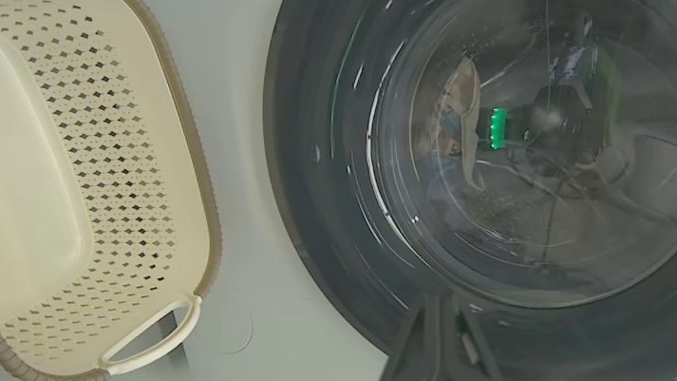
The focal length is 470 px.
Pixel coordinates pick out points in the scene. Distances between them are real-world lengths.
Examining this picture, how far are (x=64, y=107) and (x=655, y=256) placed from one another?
1.626 feet

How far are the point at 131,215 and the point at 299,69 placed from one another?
209 mm

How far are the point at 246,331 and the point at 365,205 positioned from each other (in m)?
0.198

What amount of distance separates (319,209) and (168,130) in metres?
0.139

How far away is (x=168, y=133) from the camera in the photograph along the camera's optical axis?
419 millimetres

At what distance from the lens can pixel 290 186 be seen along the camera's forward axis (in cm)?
40.3

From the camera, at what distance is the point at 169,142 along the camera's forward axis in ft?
1.381

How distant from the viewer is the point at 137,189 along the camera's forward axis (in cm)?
43.8

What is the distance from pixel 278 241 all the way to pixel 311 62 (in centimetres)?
17.0

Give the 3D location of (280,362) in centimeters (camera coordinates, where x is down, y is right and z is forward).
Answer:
(17.8, -5.9, 48.7)

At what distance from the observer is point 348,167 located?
0.389 metres

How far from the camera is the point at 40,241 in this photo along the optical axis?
0.439 m

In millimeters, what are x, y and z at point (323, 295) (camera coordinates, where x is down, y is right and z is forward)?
(96, -13, 429)

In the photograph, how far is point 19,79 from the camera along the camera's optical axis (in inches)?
16.47

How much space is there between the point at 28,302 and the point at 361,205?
0.286 meters

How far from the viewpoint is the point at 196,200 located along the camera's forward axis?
435mm

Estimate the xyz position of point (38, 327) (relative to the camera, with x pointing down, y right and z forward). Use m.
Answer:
(0.108, -0.233, 0.400)

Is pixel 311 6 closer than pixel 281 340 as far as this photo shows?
Yes

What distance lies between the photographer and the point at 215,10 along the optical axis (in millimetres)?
386
